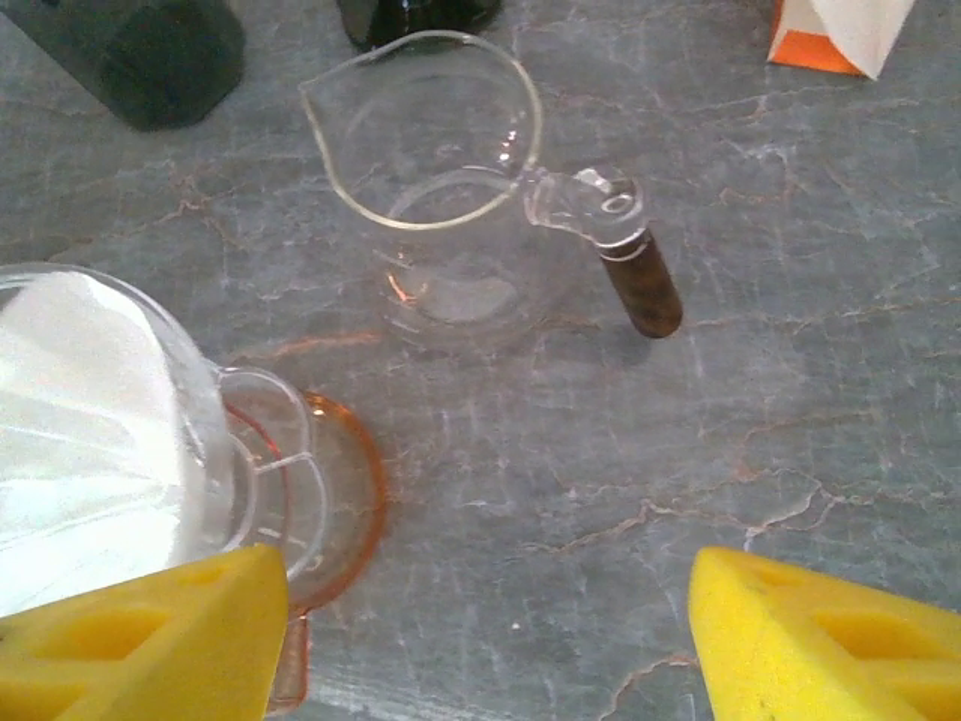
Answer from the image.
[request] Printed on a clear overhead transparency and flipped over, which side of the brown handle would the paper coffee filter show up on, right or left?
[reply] right
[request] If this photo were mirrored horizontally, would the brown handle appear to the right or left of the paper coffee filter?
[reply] left
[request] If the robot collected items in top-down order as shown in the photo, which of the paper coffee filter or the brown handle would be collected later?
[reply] the paper coffee filter
